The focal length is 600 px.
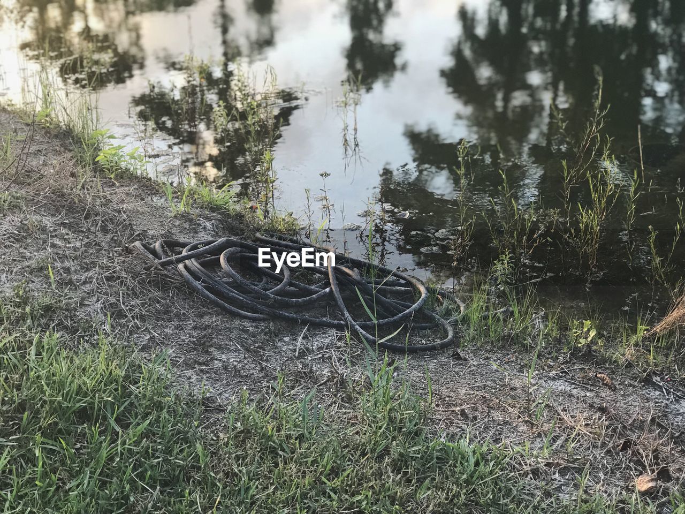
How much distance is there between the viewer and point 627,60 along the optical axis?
8.16m

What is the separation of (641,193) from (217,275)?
3652mm

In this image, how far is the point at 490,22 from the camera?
10227mm

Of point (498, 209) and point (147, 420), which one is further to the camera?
point (498, 209)

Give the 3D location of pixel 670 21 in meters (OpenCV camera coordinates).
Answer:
(5.37, -3.86, 9.77)

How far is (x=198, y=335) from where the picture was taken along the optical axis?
3.01 meters

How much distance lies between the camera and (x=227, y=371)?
2799 mm

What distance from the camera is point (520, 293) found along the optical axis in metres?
4.01

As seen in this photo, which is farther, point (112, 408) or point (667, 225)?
point (667, 225)

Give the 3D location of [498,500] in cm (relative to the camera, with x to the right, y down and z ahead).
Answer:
(58, 90, 221)

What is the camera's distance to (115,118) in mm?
6562

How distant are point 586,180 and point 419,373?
325cm

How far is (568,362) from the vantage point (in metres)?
3.08

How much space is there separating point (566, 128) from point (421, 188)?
6.88 feet

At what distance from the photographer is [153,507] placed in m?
2.11

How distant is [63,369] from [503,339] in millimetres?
2201

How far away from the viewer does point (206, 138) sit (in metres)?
6.23

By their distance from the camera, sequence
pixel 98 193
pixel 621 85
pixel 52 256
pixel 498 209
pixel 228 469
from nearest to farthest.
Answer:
1. pixel 228 469
2. pixel 52 256
3. pixel 98 193
4. pixel 498 209
5. pixel 621 85

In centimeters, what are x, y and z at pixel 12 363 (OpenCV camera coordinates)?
(-139, 45, 251)

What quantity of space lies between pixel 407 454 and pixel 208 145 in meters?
4.48

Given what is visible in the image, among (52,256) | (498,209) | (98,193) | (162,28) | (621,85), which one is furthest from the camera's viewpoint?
(162,28)

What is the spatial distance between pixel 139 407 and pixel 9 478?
50cm

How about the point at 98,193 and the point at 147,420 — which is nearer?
the point at 147,420
